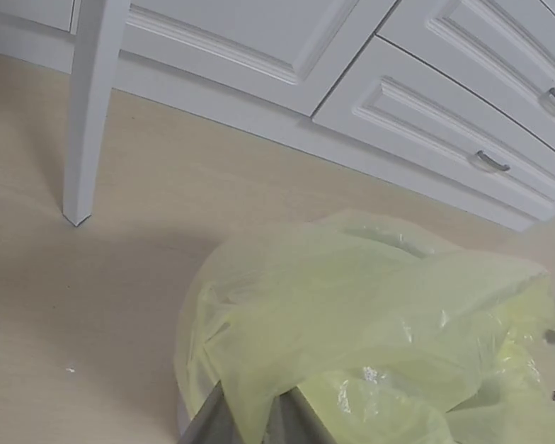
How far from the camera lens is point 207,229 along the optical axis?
0.494 m

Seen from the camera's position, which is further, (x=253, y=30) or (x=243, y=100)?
(x=243, y=100)

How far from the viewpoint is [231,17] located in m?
0.445

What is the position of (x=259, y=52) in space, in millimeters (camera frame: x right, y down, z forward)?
(-25, -244, 496)

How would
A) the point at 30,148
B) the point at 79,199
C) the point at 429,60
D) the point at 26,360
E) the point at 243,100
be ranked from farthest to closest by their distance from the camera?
the point at 243,100, the point at 429,60, the point at 30,148, the point at 79,199, the point at 26,360

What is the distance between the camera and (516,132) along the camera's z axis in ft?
2.070

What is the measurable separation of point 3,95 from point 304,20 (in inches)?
17.70

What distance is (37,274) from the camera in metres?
0.353

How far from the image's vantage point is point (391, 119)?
1.998 ft

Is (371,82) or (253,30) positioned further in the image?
(371,82)

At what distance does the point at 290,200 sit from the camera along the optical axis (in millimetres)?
602

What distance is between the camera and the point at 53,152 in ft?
1.423

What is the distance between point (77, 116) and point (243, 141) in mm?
368

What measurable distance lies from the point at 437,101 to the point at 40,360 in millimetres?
663

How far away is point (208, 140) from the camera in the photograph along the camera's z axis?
58.6 centimetres

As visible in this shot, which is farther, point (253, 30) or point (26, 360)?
point (253, 30)

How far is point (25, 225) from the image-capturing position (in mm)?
370

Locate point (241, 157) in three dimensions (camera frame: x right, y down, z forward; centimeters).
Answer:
(-6.0, -10.7, 59.9)

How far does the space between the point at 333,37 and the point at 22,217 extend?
47.0cm

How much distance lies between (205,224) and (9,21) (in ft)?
1.398

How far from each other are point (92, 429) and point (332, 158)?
58.4 centimetres

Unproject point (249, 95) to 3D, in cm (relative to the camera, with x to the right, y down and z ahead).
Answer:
(-4.4, -20.3, 56.8)

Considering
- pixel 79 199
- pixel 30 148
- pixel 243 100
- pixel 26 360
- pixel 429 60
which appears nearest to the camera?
pixel 26 360
